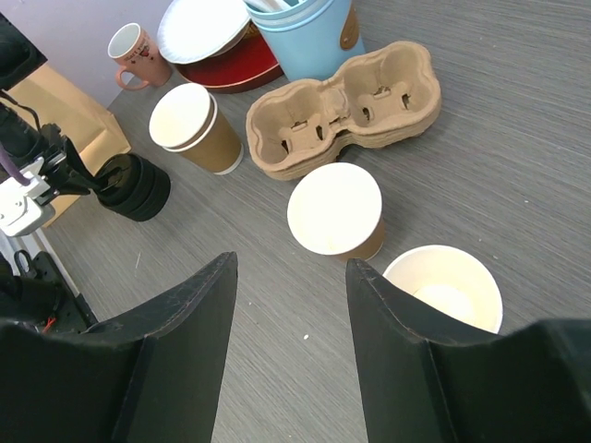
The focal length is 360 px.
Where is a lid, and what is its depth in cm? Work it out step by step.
Location: (179, 114)
Edge pixels: (153, 140), (205, 89)
Size in the image = sqrt((205 - 153)**2 + (140 - 89)**2) = 73 px
Physical size ~ 8.8 cm
Depth = focal length * physical size / size in the image = 360 * 8.8 / 73 = 43.4 cm
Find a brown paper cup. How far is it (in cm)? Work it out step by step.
Location: (335, 221)
Edge pixels: (333, 163), (337, 258)
Size in the image = sqrt((337 - 333)**2 + (258 - 163)**2) = 95 px
Physical size ~ 8.9 cm
Depth = focal length * physical size / size in the image = 360 * 8.9 / 95 = 33.7 cm
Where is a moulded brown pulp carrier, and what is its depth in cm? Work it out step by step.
Location: (380, 101)
Edge pixels: (249, 144), (436, 78)
Size in the image = sqrt((436 - 249)**2 + (144 - 78)**2) = 198 px
Physical size ~ 20.9 cm
Depth = focal length * physical size / size in the image = 360 * 20.9 / 198 = 38.0 cm
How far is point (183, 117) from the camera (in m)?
0.431
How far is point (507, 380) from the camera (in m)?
0.042
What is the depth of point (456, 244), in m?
0.361
